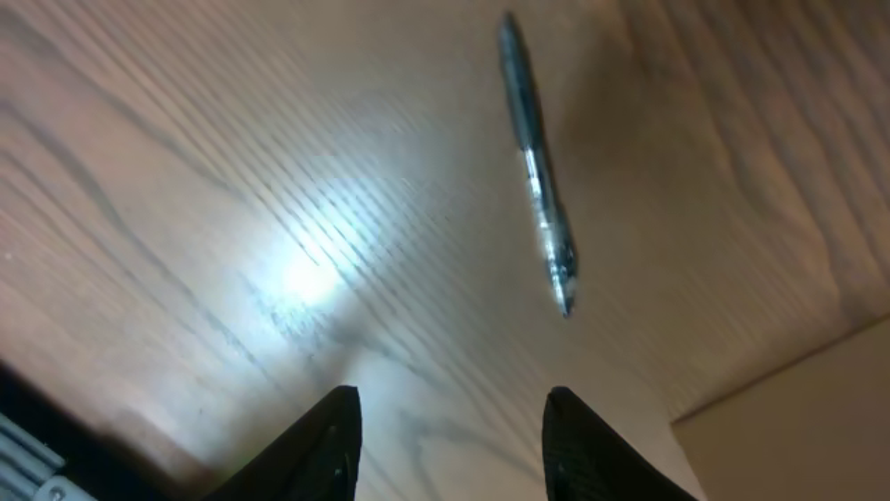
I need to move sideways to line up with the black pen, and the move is 5.4 centimetres right.
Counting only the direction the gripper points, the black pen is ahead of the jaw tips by 12.8 centimetres.
